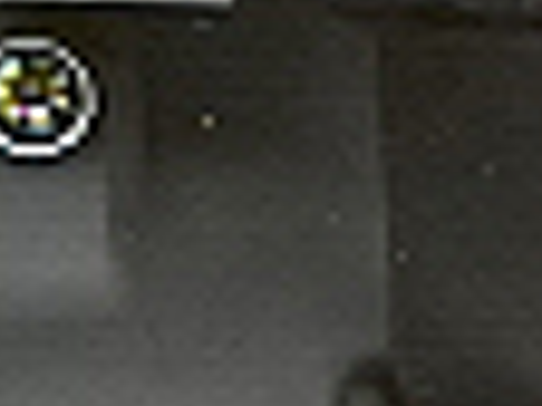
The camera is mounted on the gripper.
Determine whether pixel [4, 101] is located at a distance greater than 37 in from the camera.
No

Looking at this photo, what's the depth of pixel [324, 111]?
44.8 cm

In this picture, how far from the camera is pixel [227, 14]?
44.6 cm

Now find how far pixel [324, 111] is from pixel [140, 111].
9.3 cm

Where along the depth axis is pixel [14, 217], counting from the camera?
40.2 cm

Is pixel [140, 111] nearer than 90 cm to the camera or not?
Yes

